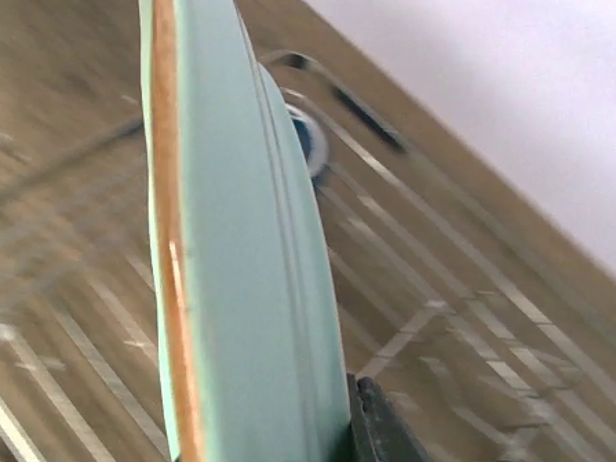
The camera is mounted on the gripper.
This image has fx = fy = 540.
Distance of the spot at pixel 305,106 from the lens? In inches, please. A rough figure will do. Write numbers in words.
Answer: twenty-one inches
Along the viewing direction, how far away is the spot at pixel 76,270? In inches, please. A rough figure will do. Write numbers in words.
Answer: fifteen inches
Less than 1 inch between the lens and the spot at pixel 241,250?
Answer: no
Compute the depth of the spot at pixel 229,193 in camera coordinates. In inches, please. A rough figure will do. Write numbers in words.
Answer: three inches
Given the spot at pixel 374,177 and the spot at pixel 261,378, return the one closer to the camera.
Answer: the spot at pixel 261,378
